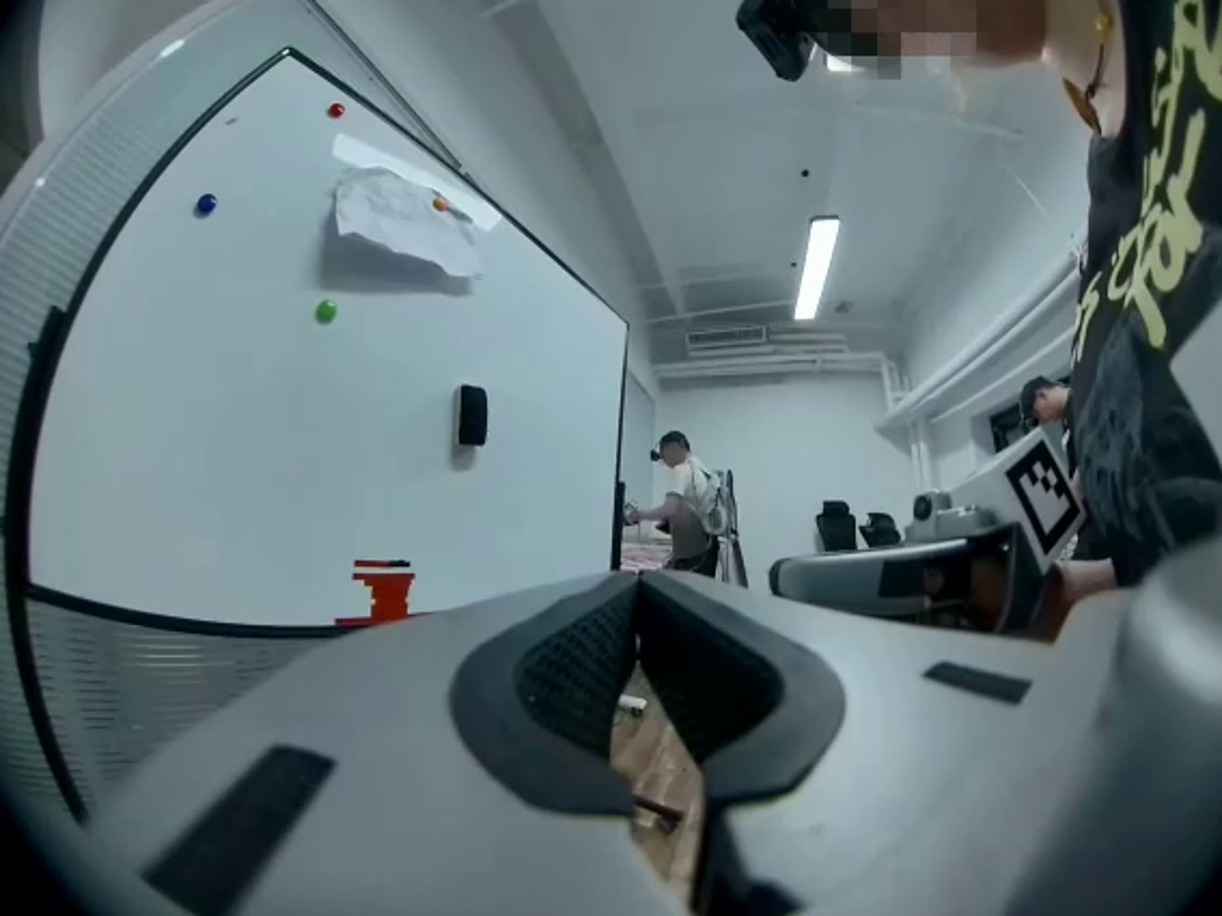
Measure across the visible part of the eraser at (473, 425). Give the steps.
Actual span ≈ 10.6 cm
Edges: (473, 386), (473, 447)
Span in pixels = 447 - 386 = 61 px
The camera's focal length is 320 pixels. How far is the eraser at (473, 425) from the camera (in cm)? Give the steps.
Distance = focal length · actual span / span in pixels = 320 · 10.6 / 61 = 55.6 cm
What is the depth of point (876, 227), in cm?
249.5
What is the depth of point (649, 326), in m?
4.475
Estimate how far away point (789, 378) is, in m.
4.290
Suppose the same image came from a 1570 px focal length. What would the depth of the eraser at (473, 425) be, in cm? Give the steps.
Distance = focal length · actual span / span in pixels = 1570 · 10.6 / 61 = 272.8 cm
